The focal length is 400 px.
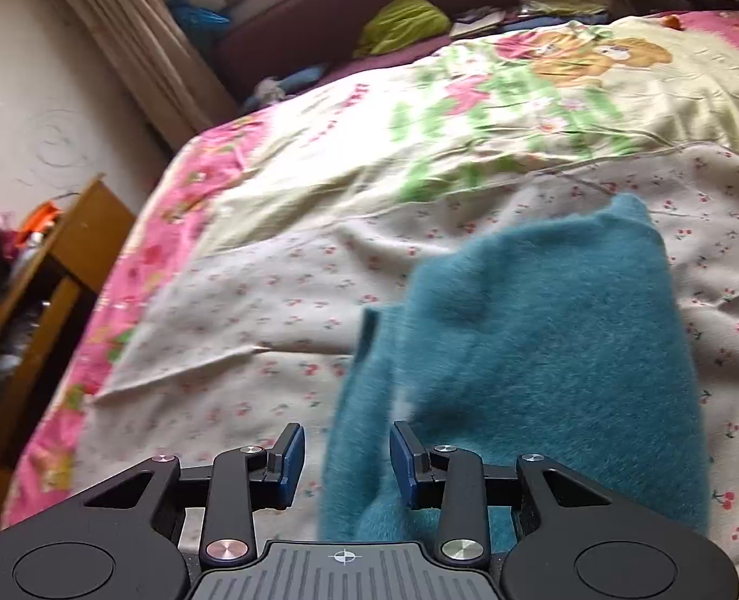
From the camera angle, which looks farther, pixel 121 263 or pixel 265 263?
pixel 121 263

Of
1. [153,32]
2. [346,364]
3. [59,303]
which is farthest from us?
[153,32]

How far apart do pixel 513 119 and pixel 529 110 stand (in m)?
0.036

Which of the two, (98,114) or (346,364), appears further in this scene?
(98,114)

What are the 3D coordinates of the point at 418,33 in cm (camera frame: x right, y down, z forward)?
(20.6, -106.4, 134.0)

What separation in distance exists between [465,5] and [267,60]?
96.8cm

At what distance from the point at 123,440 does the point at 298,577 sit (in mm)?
474

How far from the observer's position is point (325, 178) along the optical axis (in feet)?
1.765

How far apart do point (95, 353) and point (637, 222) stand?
0.754m

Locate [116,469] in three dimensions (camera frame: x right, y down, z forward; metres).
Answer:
(-0.303, 0.198, 0.381)

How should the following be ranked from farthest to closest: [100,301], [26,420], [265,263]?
[26,420] → [100,301] → [265,263]

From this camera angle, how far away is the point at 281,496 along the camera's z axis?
0.288 feet

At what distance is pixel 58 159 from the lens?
139.1 centimetres

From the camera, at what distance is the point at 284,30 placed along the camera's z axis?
62.17 inches

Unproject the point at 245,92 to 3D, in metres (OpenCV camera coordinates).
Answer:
(-0.621, -1.096, 1.828)

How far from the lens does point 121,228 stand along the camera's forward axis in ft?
3.900

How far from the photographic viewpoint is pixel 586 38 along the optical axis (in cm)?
57.9

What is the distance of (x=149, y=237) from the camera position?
2.585 feet

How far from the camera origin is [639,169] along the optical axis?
32.9cm

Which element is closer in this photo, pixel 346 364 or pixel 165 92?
pixel 346 364

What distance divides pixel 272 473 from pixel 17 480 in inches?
26.95

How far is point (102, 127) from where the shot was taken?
162.2 cm

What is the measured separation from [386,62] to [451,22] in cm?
36.2
